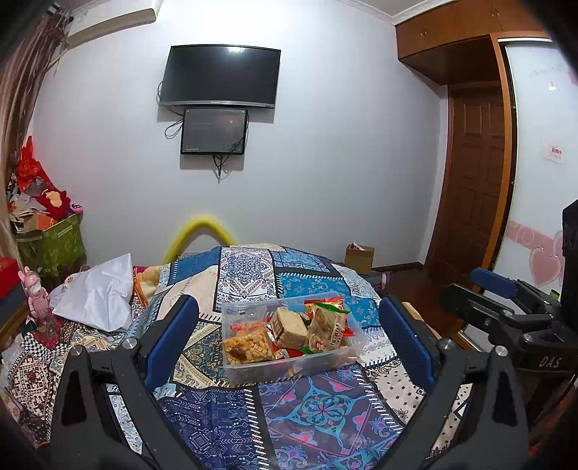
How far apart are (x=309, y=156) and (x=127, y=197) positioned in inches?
50.40

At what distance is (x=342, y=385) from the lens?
324mm

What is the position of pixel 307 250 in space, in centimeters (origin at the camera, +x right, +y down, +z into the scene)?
(14.1, 12.7, 169.9)

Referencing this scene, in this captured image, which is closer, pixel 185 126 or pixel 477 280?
pixel 477 280

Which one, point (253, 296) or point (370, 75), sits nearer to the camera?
point (253, 296)

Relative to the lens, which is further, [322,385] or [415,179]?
[415,179]

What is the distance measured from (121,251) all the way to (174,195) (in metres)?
0.604

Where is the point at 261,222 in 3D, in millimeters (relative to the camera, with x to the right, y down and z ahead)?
(-194, -77, 1523)

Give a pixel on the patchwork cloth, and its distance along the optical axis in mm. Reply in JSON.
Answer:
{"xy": [318, 409], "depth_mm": 275}

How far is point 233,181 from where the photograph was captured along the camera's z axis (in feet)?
4.511

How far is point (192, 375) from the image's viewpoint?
331mm

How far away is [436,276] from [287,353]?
2167 mm

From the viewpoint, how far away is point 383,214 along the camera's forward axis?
70.96 inches

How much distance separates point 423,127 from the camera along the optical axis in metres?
1.643

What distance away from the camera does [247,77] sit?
1.099 m

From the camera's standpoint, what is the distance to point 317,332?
353 mm

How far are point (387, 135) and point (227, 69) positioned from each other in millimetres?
1302

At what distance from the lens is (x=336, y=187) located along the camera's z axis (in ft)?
5.231
